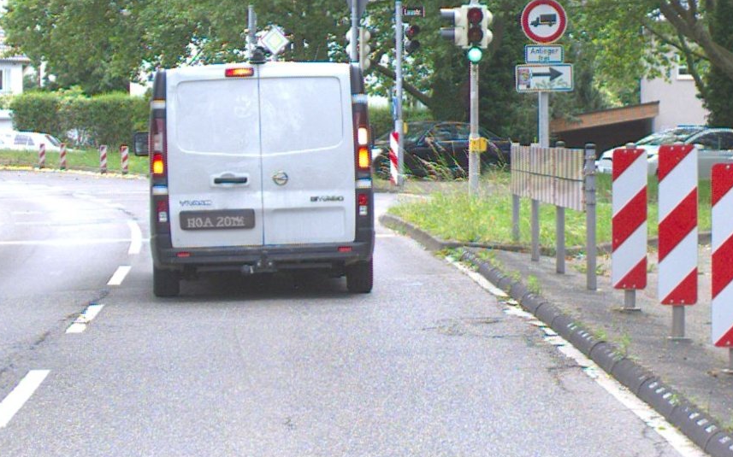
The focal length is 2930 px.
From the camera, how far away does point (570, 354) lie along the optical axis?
61.3 feet

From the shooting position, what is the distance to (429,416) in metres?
15.1

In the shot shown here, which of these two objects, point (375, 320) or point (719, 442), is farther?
point (375, 320)

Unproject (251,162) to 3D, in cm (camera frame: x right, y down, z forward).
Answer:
(-92, -52, 2335)

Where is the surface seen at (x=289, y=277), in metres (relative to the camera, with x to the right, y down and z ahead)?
(-0.61, 0.38, 23.25)

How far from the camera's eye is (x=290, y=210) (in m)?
23.4

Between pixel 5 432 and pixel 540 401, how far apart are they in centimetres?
299

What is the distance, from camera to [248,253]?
919 inches

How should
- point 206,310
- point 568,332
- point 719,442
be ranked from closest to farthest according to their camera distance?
1. point 719,442
2. point 568,332
3. point 206,310

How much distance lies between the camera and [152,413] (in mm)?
15287

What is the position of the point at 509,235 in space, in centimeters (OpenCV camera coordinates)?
(153, 7, 3155)

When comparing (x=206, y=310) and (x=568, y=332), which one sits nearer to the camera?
(x=568, y=332)

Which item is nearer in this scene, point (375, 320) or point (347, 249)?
point (375, 320)

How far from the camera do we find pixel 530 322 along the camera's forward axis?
841 inches

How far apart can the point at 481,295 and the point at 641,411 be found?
946 centimetres

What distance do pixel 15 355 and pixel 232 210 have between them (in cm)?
453

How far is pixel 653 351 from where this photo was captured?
55.9 ft

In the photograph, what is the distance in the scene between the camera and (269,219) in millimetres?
23317

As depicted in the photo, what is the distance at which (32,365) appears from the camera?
60.2 feet

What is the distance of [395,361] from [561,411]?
3011 millimetres

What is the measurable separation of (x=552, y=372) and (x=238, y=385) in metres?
1.93

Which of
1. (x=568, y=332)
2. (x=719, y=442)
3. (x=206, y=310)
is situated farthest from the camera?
(x=206, y=310)

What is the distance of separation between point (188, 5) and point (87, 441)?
210 feet
